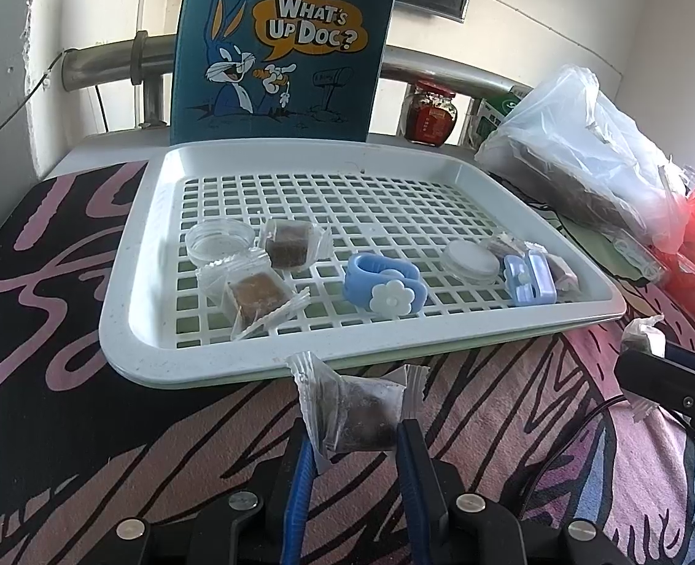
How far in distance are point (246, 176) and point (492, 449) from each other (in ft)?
0.917

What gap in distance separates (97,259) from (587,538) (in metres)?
0.275

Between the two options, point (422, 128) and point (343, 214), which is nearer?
point (343, 214)

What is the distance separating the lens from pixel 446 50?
1513 mm

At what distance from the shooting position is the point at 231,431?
139mm

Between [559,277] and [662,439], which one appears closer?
[662,439]

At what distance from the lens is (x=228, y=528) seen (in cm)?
6.3

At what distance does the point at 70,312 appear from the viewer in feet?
0.555

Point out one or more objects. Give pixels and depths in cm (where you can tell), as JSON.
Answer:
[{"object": "blue flower ring box", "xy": [382, 289]}, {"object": "teal cartoon tote bag", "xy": [287, 37], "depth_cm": 39.0}, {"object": "blue case", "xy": [529, 286], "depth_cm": 21.4}, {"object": "brown cake", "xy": [360, 409], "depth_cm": 11.3}, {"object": "clear round lid", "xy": [219, 240]}, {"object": "white round lid", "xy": [471, 261], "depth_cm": 23.3}]

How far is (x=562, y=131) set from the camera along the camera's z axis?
1.427 feet

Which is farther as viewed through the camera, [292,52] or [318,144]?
[292,52]

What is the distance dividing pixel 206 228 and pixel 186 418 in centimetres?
13.1

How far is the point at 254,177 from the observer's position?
31.1cm

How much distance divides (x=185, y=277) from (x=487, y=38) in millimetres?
1951

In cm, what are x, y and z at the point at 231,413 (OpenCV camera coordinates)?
(-4.9, 5.4, 14.5)

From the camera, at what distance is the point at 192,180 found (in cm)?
29.4

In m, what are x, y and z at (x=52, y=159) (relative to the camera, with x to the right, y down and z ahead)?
(-0.381, -0.176, 0.363)

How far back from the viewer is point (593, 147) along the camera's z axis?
16.05 inches
